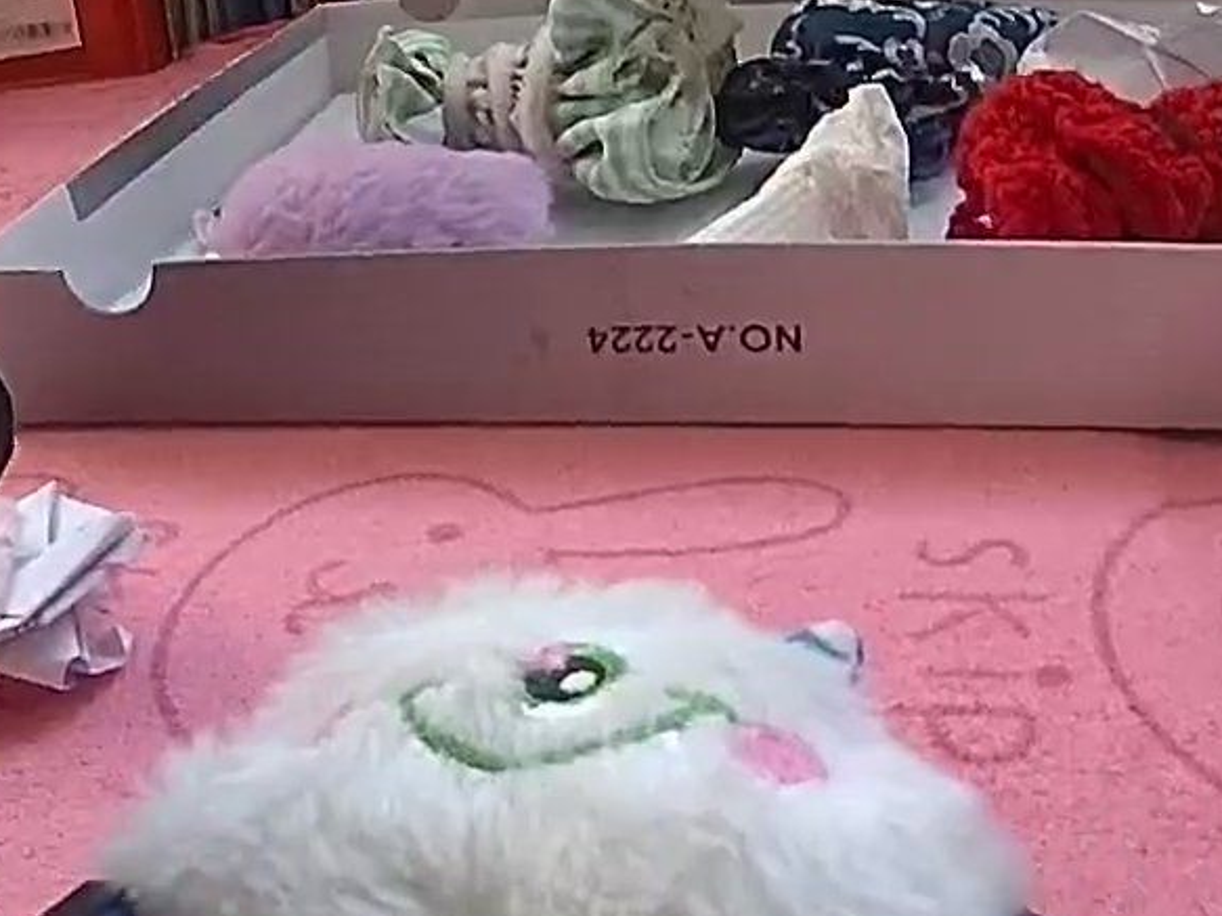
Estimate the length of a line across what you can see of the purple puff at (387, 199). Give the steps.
Actual size ≈ 6.6 cm
Opposite edges: (225, 199), (550, 199)
Size in pixels = 550 - 225 = 325 px
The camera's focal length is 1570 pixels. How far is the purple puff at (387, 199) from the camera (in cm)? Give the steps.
Depth = focal length · actual size / size in pixels = 1570 · 6.6 / 325 = 31.9 cm
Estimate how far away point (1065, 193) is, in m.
0.26
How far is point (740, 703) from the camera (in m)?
0.15
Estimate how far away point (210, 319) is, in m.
0.28
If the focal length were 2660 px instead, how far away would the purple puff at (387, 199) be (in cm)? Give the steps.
Depth = focal length · actual size / size in pixels = 2660 · 6.6 / 325 = 54.0 cm
